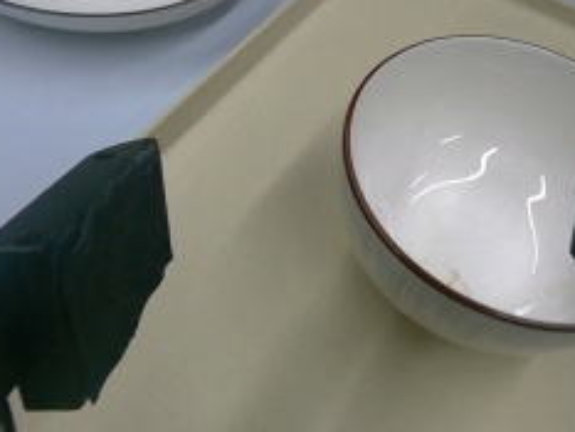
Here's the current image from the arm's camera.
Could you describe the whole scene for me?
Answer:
A white bowl with a brown rim sits on a beige tray, with light reflecting off its glossy inside. A dark gripper finger reaches in from the left, and part of another white dish with a dark rim shows at the top left on a pale bluish surface.
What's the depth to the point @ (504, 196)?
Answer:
About 20.0 cm.
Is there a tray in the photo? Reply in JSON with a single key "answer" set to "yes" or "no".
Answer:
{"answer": "yes"}
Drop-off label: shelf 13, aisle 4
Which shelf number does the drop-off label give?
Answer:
The label gives shelf 13.
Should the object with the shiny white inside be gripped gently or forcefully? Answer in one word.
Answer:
Gently
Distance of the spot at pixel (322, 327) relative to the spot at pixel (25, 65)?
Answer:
Around 18.7 cm.
